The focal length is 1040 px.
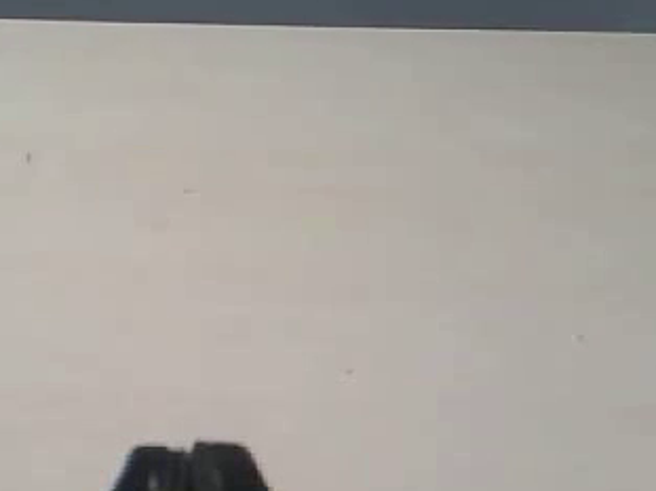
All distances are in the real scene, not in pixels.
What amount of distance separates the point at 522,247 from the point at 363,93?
0.159m

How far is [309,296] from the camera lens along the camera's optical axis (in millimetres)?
438

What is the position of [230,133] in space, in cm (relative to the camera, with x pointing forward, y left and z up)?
(54.9, 5.1, 5.9)

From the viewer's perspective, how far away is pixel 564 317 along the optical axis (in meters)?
0.443

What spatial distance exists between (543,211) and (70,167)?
0.753 ft

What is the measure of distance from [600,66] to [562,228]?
0.626 feet

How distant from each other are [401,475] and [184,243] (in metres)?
0.156

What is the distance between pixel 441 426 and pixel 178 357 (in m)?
0.101

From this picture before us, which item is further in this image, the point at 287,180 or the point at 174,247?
the point at 287,180

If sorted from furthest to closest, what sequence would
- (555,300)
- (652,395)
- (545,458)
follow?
(555,300), (652,395), (545,458)

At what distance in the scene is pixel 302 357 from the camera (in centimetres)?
40.5

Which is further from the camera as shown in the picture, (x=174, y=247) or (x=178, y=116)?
(x=178, y=116)

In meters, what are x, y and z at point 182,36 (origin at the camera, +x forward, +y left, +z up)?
(0.646, 0.091, 0.131)

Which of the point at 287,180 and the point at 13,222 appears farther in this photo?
the point at 287,180

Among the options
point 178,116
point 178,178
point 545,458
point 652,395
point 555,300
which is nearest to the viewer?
point 545,458

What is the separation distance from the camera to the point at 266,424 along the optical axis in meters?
0.373

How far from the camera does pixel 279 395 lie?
386 millimetres

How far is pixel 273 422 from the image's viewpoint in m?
0.374

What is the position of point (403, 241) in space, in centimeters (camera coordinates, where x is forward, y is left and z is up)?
(47.9, -3.4, 0.2)

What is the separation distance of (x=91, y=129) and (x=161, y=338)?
175 mm

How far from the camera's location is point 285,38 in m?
0.654

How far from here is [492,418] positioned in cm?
38.9

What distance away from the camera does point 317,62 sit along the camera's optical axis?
63.1cm
